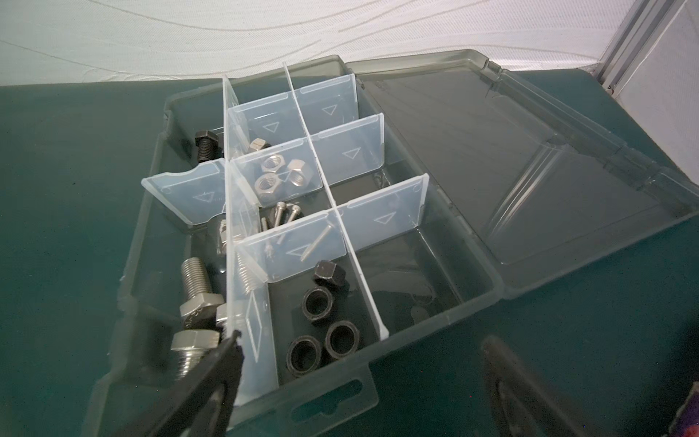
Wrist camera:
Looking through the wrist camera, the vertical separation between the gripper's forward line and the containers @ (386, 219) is 2 millimeters up.
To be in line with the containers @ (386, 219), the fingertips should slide 23 millimeters to the right.
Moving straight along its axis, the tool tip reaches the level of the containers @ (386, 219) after 95 millimeters.
